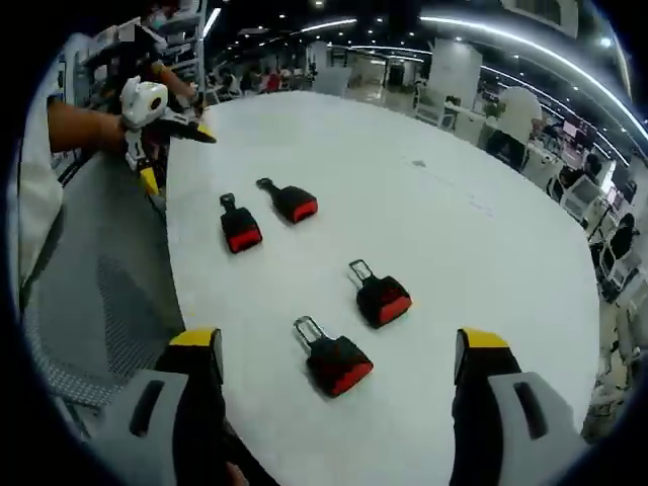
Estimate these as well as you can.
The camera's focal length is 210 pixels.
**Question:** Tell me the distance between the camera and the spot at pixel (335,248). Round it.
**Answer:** 35 centimetres

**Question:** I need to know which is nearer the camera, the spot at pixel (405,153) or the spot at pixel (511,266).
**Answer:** The spot at pixel (511,266)

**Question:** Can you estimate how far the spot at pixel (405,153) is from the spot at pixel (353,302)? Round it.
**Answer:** 69 centimetres

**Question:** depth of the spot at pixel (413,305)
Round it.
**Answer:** 27 centimetres

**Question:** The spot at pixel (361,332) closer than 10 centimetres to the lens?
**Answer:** No

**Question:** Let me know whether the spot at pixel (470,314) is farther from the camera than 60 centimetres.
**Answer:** No

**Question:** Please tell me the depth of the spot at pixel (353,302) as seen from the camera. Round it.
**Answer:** 27 centimetres

